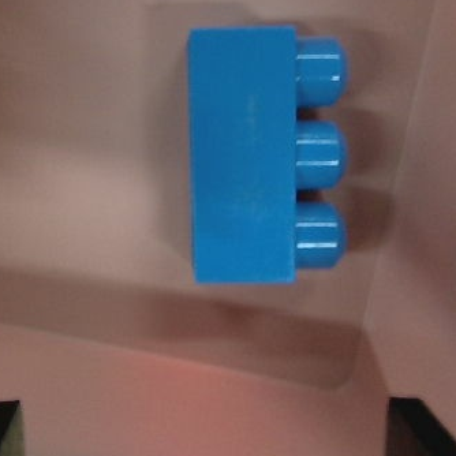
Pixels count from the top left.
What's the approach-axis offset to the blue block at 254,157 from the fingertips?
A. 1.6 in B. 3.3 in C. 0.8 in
B.
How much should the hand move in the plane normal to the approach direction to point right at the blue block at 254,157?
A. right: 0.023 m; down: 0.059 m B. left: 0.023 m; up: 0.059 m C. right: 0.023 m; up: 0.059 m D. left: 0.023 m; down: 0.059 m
C.
